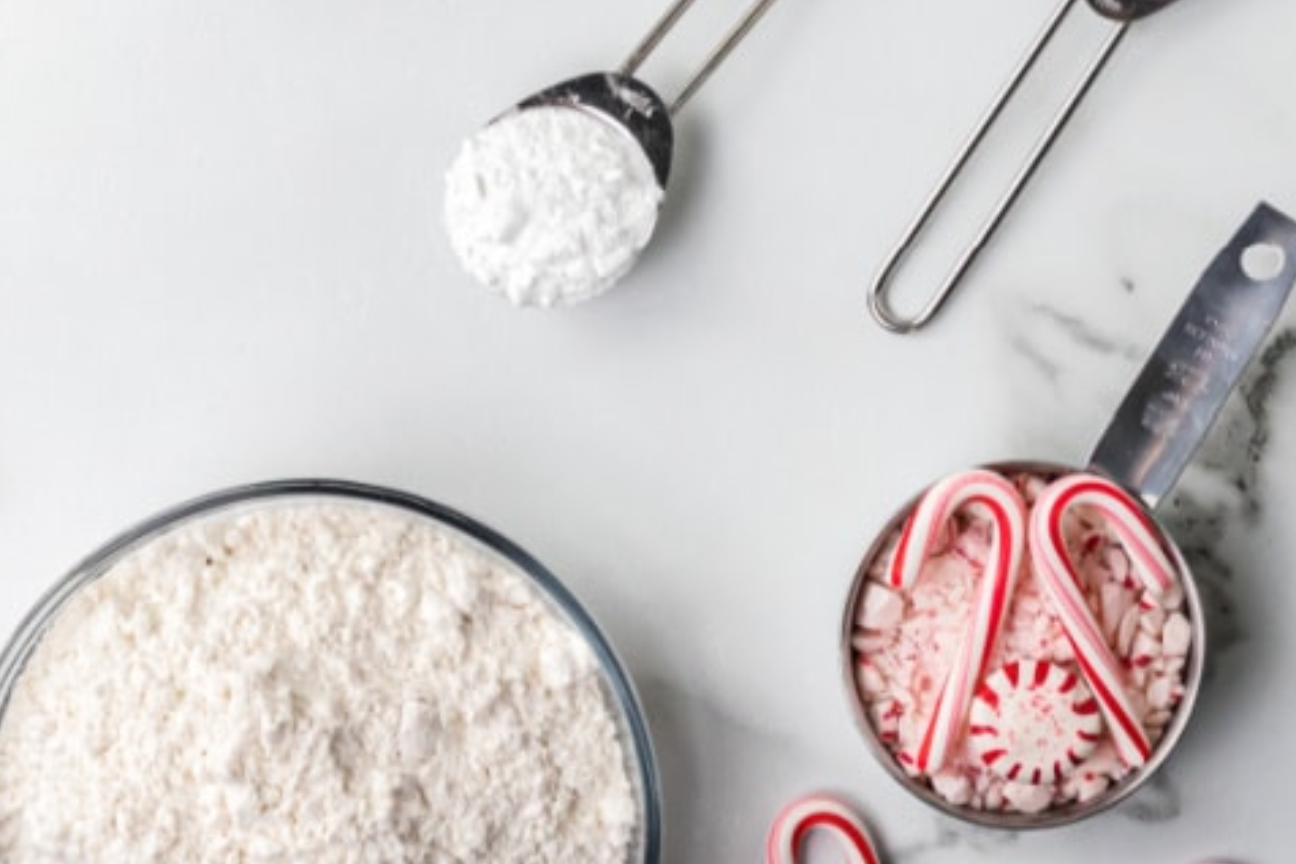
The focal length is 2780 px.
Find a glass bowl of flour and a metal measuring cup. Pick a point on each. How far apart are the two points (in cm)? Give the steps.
Glass bowl of flour: pixel (305, 835), depth ≈ 54.5 cm
Metal measuring cup: pixel (1139, 476), depth ≈ 59.2 cm
Offset in the image plane ≈ 17.8 cm
Depth offset = 59.2 − 54.5 = 4.7 cm
Straight-line distance = √(offset in the image plane² + depth offset²) = √(17.8² + 4.7²) = 18.4 cm
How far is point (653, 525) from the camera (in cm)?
60.7
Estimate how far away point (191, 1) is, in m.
0.606
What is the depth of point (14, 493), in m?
0.607
